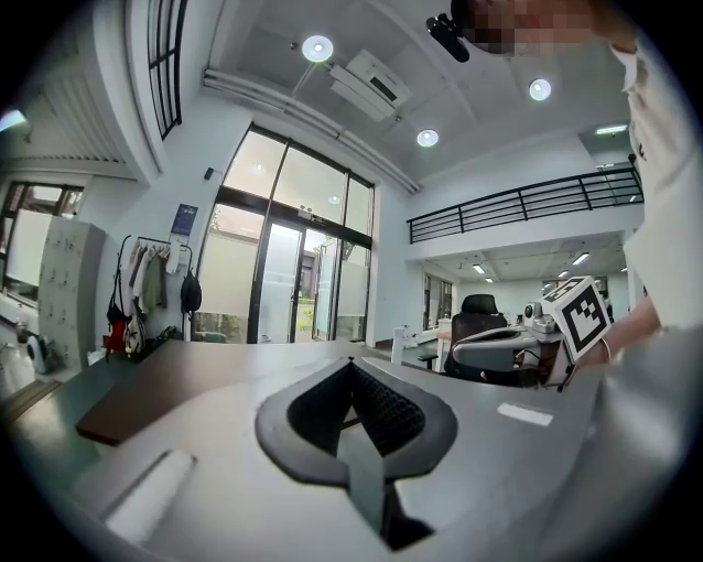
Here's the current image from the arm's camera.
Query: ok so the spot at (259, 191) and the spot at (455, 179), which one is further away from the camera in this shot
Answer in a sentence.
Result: In this photo, of the spot at (259, 191) and the spot at (455, 179), the more distant one is the spot at (455, 179).
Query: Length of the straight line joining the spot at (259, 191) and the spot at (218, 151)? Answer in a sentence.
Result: The real-world distance between the spot at (259, 191) and the spot at (218, 151) is approximately 0.97 meters.
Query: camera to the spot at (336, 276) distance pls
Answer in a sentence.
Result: The spot at (336, 276) lies at roughly 3.44 meters from the camera.
